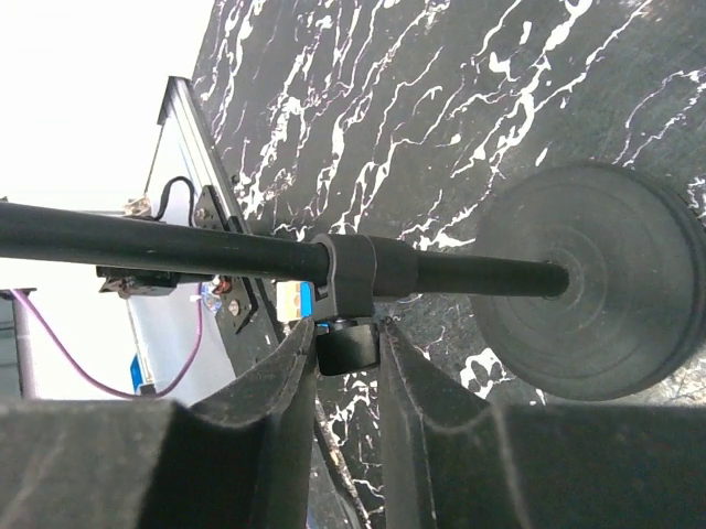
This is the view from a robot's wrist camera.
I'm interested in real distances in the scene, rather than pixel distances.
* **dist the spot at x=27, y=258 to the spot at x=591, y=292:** 222 mm.
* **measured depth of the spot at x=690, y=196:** 184 mm.
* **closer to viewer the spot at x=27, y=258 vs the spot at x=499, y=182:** The spot at x=27, y=258.
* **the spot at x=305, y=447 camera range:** 77 mm.
